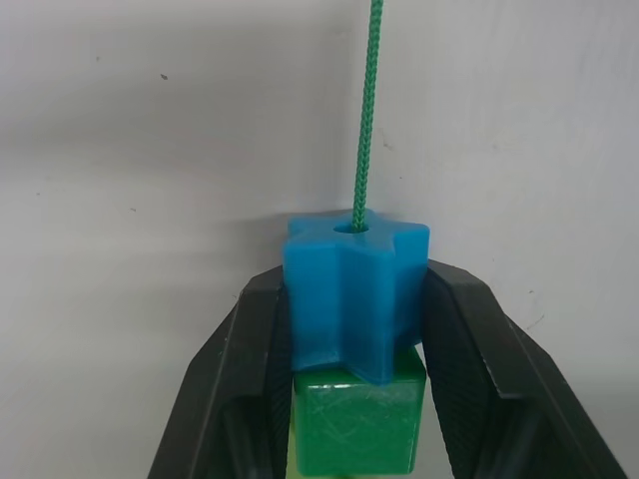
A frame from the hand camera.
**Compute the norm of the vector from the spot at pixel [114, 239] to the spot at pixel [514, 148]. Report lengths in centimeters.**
11.2 centimeters

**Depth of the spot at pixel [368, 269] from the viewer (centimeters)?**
7.6 centimeters

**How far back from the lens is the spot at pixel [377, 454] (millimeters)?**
91 millimeters

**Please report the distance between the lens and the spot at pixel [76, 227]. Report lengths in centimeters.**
10.8 centimeters

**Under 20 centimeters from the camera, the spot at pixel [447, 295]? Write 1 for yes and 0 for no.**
1

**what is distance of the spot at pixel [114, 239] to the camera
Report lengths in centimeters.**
10.9 centimeters

